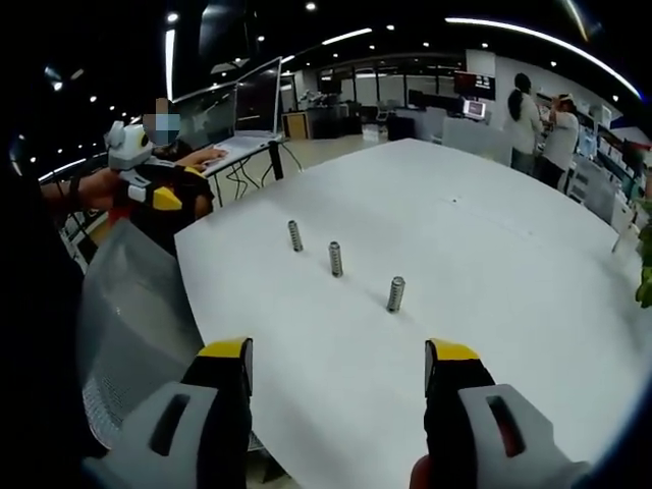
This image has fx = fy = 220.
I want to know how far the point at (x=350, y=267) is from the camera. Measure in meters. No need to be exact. 0.34m.
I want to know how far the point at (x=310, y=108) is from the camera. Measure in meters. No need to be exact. 4.31m.
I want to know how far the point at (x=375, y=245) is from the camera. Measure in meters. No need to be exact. 0.37m.
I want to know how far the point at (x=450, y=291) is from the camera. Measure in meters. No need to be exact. 0.28m.
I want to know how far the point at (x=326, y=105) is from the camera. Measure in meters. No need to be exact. 4.50m.
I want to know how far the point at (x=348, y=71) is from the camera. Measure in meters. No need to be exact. 4.28m.
